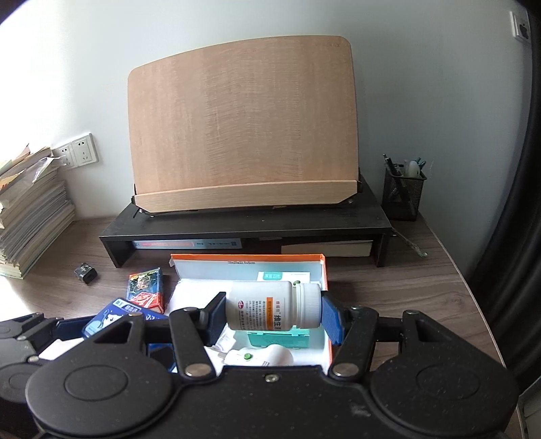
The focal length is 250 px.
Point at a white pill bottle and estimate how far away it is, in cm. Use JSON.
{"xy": [270, 305], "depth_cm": 12.5}
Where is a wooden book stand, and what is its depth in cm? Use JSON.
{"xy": [243, 124], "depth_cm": 35.8}
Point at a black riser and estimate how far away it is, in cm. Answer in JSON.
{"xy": [246, 222], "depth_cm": 36.8}
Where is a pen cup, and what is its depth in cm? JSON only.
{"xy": [402, 194], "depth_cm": 44.3}
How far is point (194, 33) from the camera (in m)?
0.36
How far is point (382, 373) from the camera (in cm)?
5.1
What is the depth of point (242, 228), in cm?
35.9
